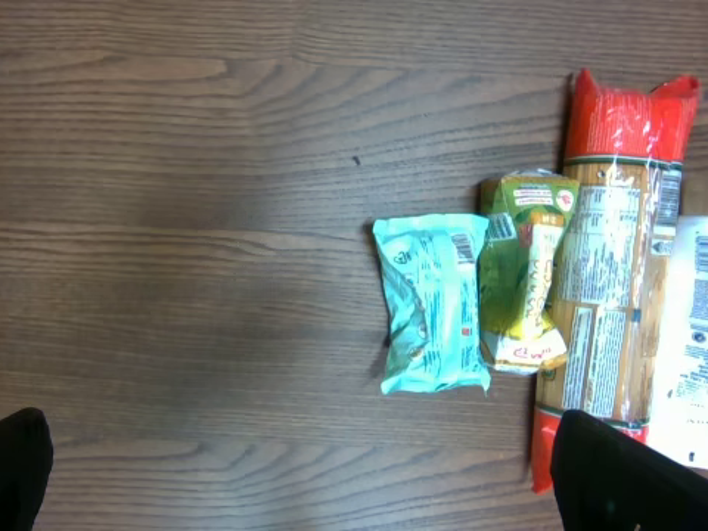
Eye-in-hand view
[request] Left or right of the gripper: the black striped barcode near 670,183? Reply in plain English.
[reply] The lateral correction needed for the black striped barcode near 670,183 is to the right.
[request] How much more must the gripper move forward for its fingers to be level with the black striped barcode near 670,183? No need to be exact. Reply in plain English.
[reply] Along where the gripper points, the separation between its tips and the black striped barcode near 670,183 is 25cm.
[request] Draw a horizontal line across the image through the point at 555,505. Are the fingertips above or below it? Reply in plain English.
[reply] In the image, the fingertips are above the point at 555,505.
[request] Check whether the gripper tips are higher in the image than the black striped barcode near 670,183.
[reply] No.
